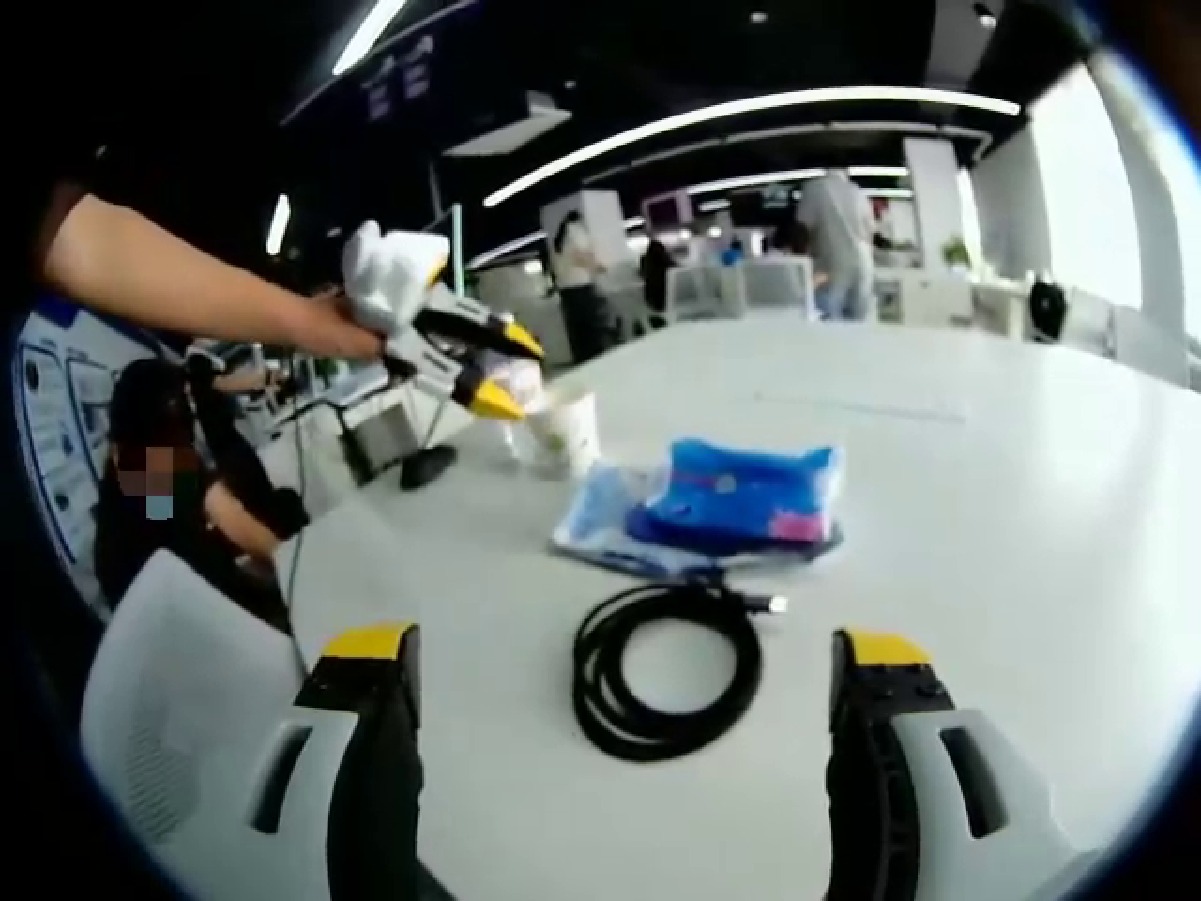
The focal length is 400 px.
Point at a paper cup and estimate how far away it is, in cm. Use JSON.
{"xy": [560, 427], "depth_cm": 38.8}
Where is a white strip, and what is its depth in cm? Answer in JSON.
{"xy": [532, 179], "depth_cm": 406.6}
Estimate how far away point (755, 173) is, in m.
4.151
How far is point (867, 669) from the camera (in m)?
0.073
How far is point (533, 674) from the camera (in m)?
0.209
